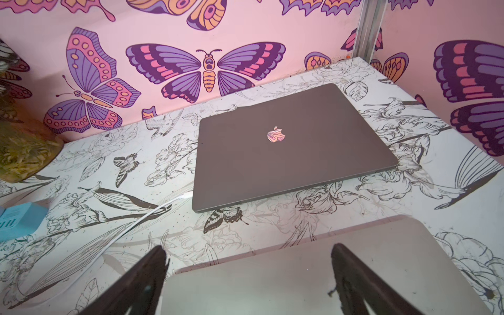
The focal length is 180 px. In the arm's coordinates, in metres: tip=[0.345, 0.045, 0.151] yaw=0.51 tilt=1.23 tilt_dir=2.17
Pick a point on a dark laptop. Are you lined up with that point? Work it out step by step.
Dark laptop: at (294, 142)
Where the gripper would land if lowered vertically: (278, 294)
Error right in the picture ~ 0.052 m
Error up in the picture ~ 0.195 m
Picture right, in the arm's axes = (cos(yaw), sin(yaw)) = (cos(0.51), sin(0.51)) = (0.873, 0.488)
Picture up, in the arm's axes = (-sin(yaw), cos(yaw)) = (-0.488, 0.873)
Move = error right * picture right + error up * picture up = 0.052 * (0.873, 0.488) + 0.195 * (-0.488, 0.873) = (-0.050, 0.196) m
Goal = tip + move = (0.345, 0.045) + (-0.050, 0.196) = (0.295, 0.241) m
Length of the move = sqrt((-0.050)**2 + 0.196**2) = 0.202 m
Lined up (within 0.02 m)? 0.202 >= 0.02, so no
